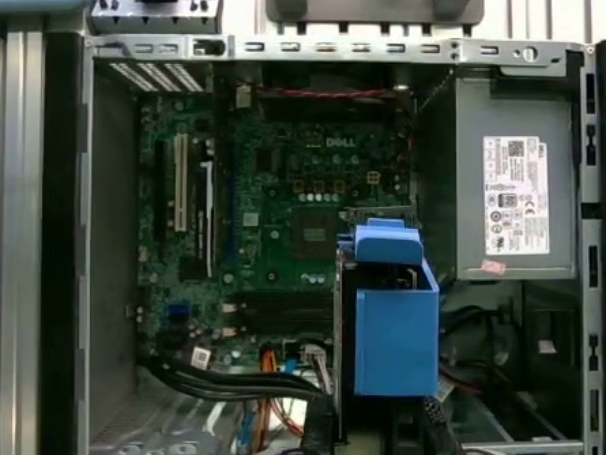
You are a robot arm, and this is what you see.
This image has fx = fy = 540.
camera range to the grey power supply box at (511, 198) ... 13.5 in
the motherboard at (281, 198) range from camera ... 19.3 in
pixel (380, 74)-pixel (289, 316) closer to camera ... pixel (380, 74)
pixel (108, 180) distance from viewpoint ... 16.1 in
pixel (183, 49) depth ... 13.2 in
pixel (542, 427) depth value ... 14.9 in
camera depth of pixel (465, 345) ... 19.4 in
the motherboard at (281, 198)–the grey power supply box at (511, 198) distance ... 8.5 in
